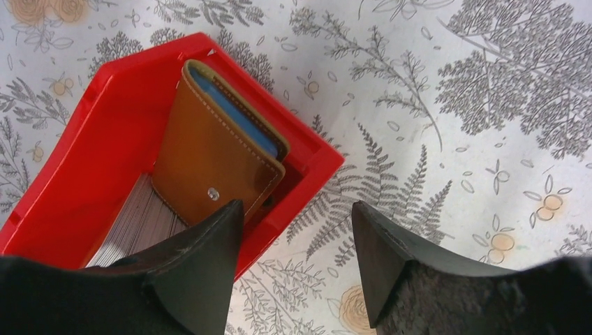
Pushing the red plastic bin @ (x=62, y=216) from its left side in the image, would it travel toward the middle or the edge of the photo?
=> The middle
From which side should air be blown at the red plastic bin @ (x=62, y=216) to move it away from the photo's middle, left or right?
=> Right
